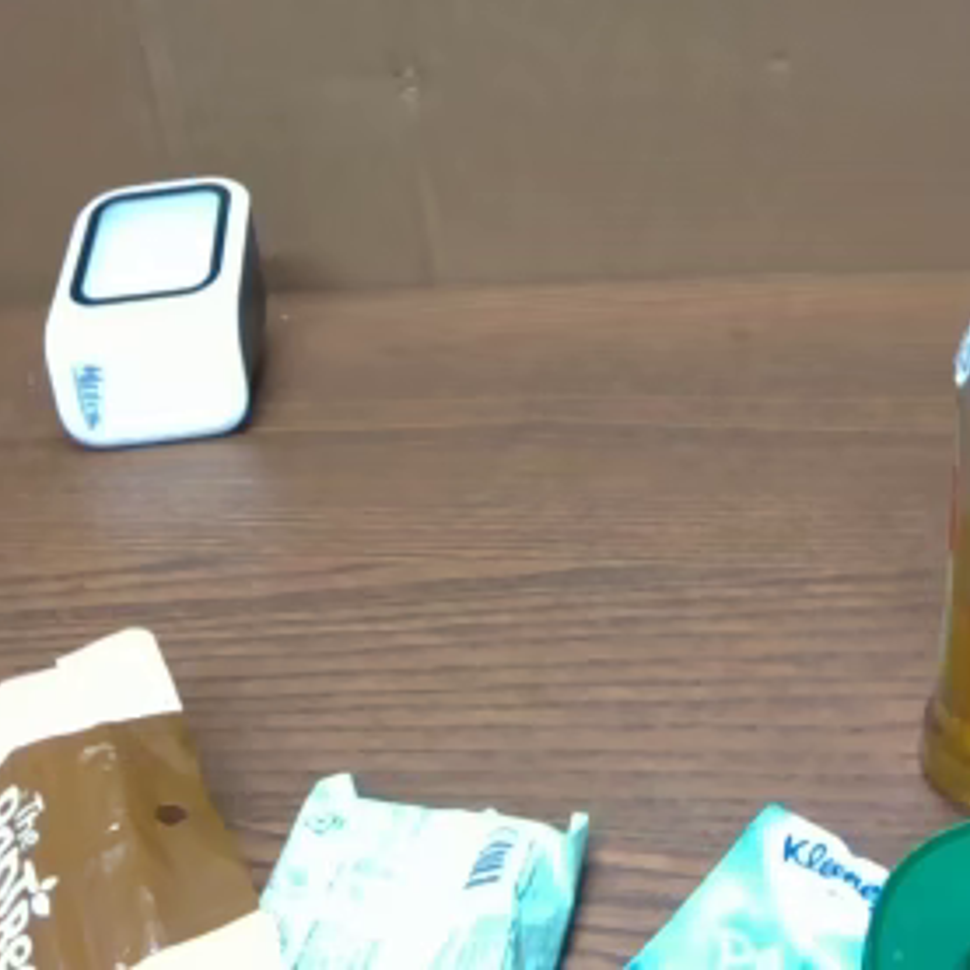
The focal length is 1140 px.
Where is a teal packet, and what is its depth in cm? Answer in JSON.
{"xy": [775, 915], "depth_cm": 24.6}
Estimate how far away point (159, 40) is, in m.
0.625
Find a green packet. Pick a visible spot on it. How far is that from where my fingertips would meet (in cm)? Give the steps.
Where the fingertips would meet: pixel (463, 752), depth ≈ 9.5 cm
Green packet: pixel (411, 884), depth ≈ 27.2 cm
Ahead = object depth − fingertip depth = 27.2 − 9.5 = 17.7 cm
Right of the fingertips ≈ -1.3 cm
Down from the fingertips ≈ 9.7 cm
Total distance = √(ahead² + right² + down²) = √(17.7² + (-1.3)² + 9.7²) = 20.2 cm
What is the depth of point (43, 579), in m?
0.441
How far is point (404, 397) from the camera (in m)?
0.538
